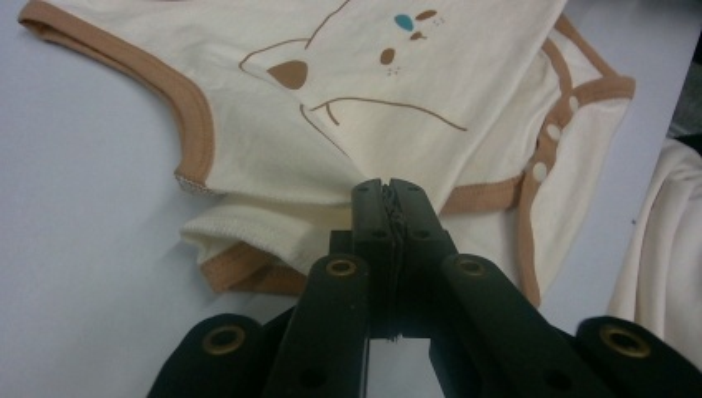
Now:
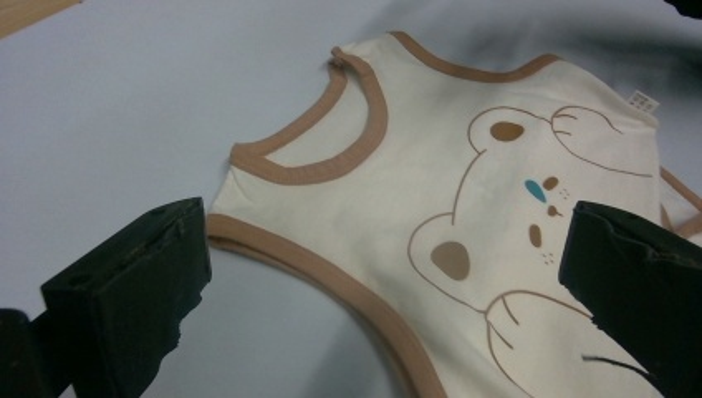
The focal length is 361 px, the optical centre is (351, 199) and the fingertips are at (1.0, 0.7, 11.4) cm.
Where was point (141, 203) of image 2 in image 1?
out of view
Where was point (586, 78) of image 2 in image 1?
out of view
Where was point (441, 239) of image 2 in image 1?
[287, 58]
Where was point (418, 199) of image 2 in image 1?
[275, 24]
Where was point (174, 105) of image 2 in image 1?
out of view
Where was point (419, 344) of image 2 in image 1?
[211, 121]
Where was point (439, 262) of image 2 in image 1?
[277, 75]
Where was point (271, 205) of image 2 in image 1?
[112, 10]
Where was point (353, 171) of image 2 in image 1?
out of view
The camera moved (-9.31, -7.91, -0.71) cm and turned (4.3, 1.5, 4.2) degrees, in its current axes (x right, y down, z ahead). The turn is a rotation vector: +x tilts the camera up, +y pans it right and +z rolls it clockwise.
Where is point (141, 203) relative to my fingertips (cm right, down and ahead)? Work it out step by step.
In image 1: out of view, so can't triangulate
Depth by eye ~ 19.2 cm
Right of the camera = (x - centre x) * depth / focal length = (141 - 351) * 19.2 / 361 = -11.2 cm
Down from the camera = (y - centre y) * depth / focal length = (203 - 199) * 19.2 / 361 = 0.2 cm
From the fingertips = (right, down, depth) - fingertips = (-11.2, 0.2, 19.2) - (1.0, 0.7, 11.4) = (-12.2, -0.5, 7.8) cm
Between the fingers? no
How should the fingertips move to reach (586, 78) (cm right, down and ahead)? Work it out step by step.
In image 1: out of view, so can't triangulate
Depth by eye ~ 27.0 cm
Right of the camera ~ 17.9 cm
Down from the camera ~ -9.1 cm
From the fingertips = (right, down, depth) - fingertips = (17.9, -9.1, 27.0) - (1.0, 0.7, 11.4) = (16.9, -9.8, 15.6) cm
Between the fingers? no
